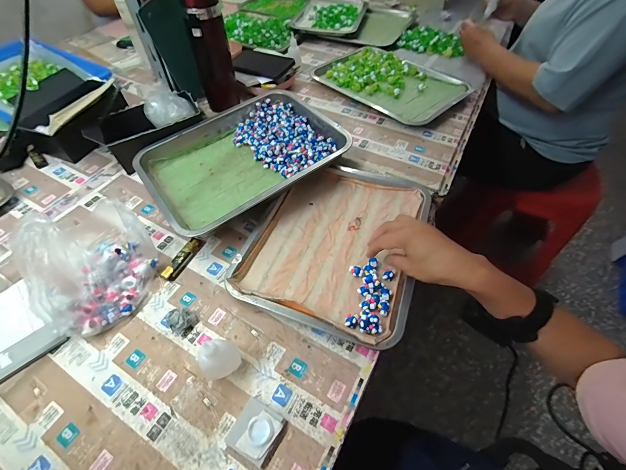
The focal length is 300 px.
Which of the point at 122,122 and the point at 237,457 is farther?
the point at 122,122

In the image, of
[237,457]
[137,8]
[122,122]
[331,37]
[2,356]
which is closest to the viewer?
[237,457]

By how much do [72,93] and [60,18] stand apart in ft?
4.80

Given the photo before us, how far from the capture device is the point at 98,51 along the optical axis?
0.84 m

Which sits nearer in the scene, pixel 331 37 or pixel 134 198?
pixel 134 198

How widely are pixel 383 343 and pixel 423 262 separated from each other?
0.11 meters

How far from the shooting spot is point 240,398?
1.165 ft

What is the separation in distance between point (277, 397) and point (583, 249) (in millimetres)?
1350

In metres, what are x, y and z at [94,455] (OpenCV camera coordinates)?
(-0.237, 0.239, 0.323)

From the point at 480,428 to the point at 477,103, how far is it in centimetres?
88.9

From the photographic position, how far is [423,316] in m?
1.07

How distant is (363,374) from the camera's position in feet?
1.22

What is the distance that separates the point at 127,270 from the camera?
0.44 m

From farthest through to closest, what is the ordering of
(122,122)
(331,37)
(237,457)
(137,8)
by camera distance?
(331,37)
(122,122)
(137,8)
(237,457)

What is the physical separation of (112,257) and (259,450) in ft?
1.08

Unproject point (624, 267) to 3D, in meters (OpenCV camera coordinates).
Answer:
(1.101, 0.114, 1.051)

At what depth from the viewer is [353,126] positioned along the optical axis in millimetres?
642

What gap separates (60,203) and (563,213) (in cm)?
130.9

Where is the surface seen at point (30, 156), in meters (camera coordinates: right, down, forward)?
(-0.571, -0.159, 0.602)

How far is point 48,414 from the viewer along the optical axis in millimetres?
345

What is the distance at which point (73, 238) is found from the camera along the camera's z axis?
47.0cm

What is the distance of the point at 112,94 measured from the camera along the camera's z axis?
59.1 cm

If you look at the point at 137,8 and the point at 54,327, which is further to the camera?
the point at 137,8
